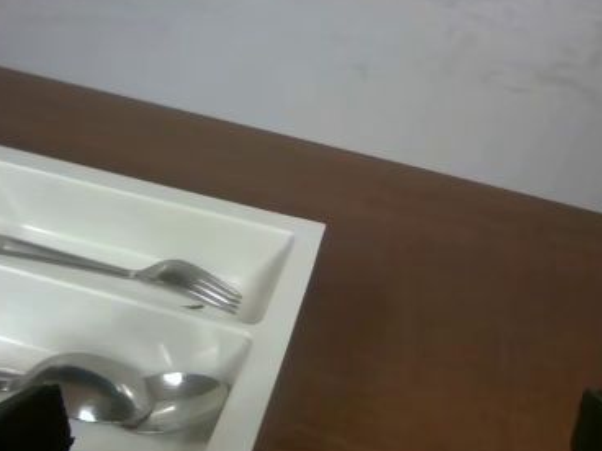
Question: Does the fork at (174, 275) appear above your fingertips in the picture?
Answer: yes

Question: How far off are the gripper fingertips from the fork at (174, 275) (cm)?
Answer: 28.7

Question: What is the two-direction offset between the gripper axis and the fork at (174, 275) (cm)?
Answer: left by 9.9, down by 11.6

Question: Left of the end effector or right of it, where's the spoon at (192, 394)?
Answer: left

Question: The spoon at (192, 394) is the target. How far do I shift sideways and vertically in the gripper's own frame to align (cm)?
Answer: left by 6.8, down by 13.5

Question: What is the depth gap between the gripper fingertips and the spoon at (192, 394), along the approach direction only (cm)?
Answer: 14.9

